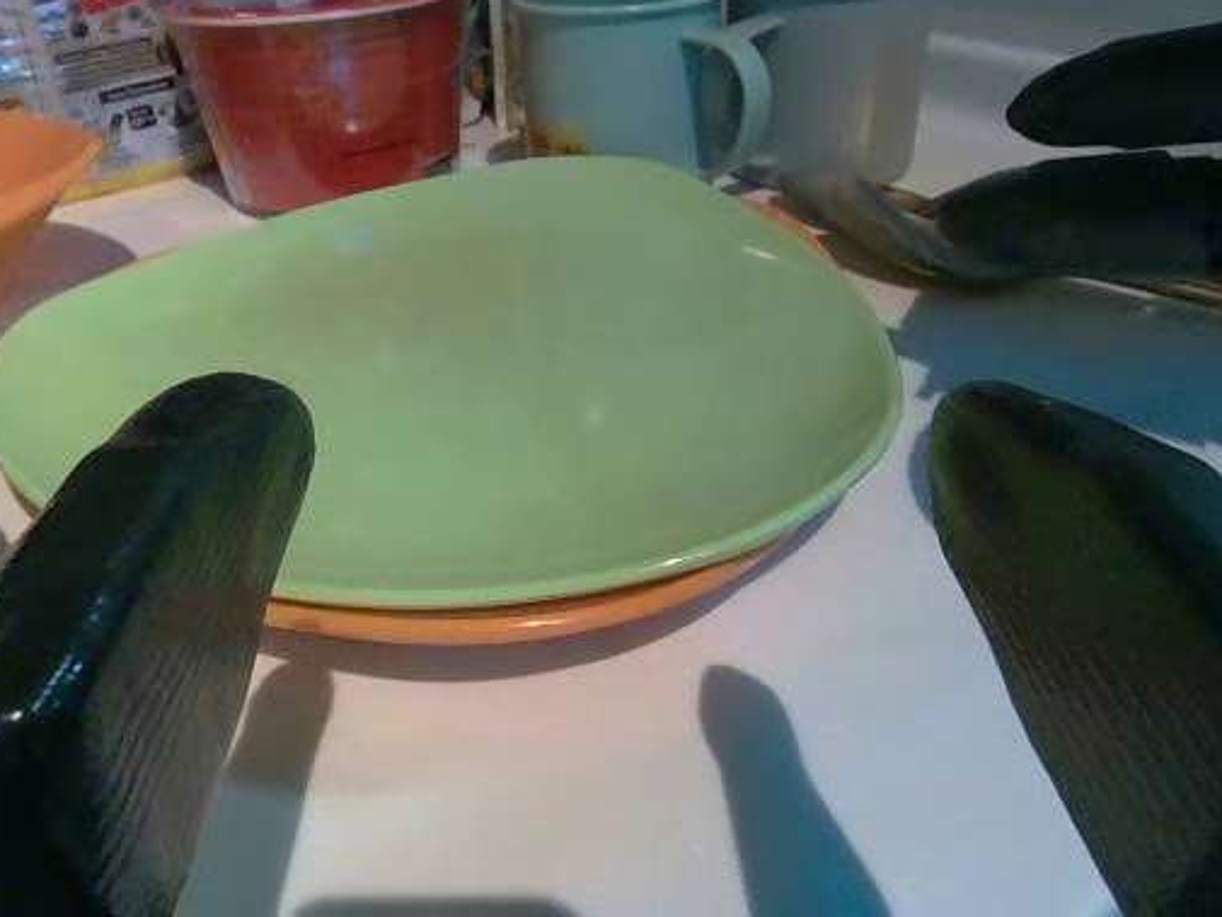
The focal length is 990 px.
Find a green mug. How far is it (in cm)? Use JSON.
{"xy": [637, 68], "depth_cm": 36.9}
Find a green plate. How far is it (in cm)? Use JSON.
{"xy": [584, 378], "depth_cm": 26.4}
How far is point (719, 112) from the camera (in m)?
0.364
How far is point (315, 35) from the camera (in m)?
0.364
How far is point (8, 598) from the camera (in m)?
0.063
